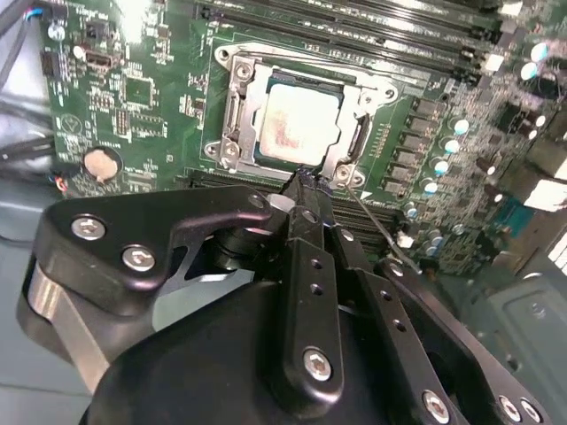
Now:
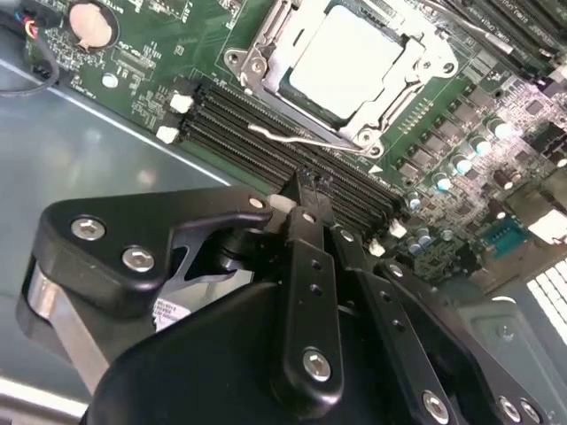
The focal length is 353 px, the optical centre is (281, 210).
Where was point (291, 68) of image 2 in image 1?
[258, 142]
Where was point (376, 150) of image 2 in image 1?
[359, 178]
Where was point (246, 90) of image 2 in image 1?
[230, 170]
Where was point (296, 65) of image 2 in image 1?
[260, 138]
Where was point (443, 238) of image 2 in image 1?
[456, 233]
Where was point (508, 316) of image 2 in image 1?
[539, 292]
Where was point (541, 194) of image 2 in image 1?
[527, 167]
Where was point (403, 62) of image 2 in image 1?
[347, 104]
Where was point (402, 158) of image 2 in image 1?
[384, 177]
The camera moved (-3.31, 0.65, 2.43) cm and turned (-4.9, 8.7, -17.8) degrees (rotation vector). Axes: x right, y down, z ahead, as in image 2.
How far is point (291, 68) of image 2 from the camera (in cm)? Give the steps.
Match in image 1: (258, 142)
Lens distortion: small
With the camera's turn undone = (258, 142) rotated by (4.9, -8.7, 17.8) degrees = (231, 97)
Parallax in x = 231 − 291 = -60 px
Pixels from centre = 231 − 281 = -50 px
Depth = (focal length × move right − pixels from centre × move ahead) ÷ parallax = (353 × (-3.31) − (-50) × 2.43) ÷ (-60) = (-1168.43 − (-121.5)) ÷ (-60) = -1046.93 ÷ (-60) = 17.4 cm
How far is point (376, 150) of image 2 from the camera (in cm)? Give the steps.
Match in image 1: (359, 178)
Lens distortion: small
With the camera's turn undone = (359, 178) rotated by (4.9, -8.7, 17.8) degrees = (316, 166)
Parallax in x = 316 − 376 = -60 px
Pixels from centre = 316 − 281 = 35 px
Depth = (focal length × move right − pixels from centre × move ahead) ÷ parallax = (353 × (-3.31) − 35 × 2.43) ÷ (-60) = (-1168.43 − 85.05) ÷ (-60) = -1253.48 ÷ (-60) = 20.9 cm
